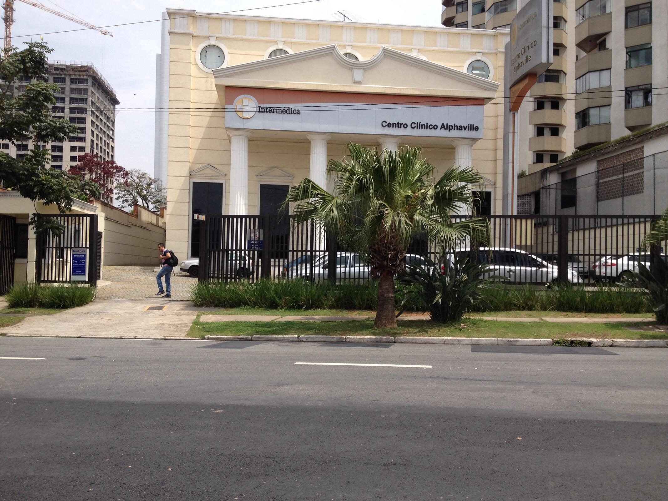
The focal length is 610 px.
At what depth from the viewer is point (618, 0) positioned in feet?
139

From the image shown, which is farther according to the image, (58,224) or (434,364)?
(58,224)

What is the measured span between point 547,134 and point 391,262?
43051 millimetres

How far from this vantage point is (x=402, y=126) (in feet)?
98.4

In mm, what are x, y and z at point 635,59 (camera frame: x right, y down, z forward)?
(20601, -12997, 41375)

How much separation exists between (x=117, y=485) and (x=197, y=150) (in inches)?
1145

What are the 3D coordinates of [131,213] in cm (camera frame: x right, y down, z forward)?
(-1301, -238, 3888)

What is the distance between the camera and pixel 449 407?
6.39 meters

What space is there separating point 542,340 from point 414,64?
21877mm

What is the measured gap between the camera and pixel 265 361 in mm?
9375

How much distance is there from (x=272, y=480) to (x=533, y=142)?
5103 centimetres

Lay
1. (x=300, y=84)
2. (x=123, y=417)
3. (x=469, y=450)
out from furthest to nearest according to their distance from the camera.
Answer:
(x=300, y=84) → (x=123, y=417) → (x=469, y=450)

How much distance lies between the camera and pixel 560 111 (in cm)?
5062

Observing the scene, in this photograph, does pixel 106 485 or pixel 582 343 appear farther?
pixel 582 343

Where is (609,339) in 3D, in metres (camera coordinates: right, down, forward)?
(5.30, 1.70, 11.64)

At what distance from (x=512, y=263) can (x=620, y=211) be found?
19.0 metres

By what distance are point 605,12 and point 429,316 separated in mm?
38336

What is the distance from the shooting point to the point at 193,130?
31.9 m

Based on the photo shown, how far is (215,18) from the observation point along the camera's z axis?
1266 inches

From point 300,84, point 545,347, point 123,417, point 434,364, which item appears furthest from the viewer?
point 300,84

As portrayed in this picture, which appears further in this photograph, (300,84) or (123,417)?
(300,84)

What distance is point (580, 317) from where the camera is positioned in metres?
14.8

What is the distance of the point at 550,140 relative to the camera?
50.8m
